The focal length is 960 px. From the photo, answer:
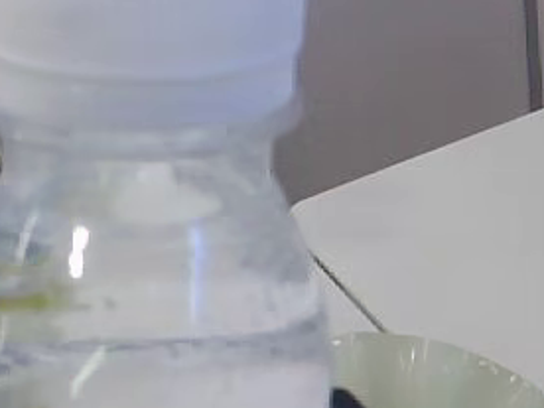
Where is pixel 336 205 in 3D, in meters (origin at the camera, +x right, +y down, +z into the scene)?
(0.058, 0.002, 0.912)

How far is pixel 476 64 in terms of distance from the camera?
5.139 feet

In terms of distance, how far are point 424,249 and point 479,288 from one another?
72mm

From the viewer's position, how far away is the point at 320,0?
1.455 m

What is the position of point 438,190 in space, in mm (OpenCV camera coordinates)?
(147, -12, 900)

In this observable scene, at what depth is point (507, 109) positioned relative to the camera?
162.3 cm

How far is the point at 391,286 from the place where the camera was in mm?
789

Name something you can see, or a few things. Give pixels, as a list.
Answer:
- water bottle (133, 330)

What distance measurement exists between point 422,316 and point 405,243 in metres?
0.101

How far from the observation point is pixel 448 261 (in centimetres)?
80.3

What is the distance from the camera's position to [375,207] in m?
0.895

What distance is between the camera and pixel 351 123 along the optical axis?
1.571 meters

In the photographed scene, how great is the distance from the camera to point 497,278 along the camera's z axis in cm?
77.4

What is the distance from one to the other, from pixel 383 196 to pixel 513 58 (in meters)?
0.751
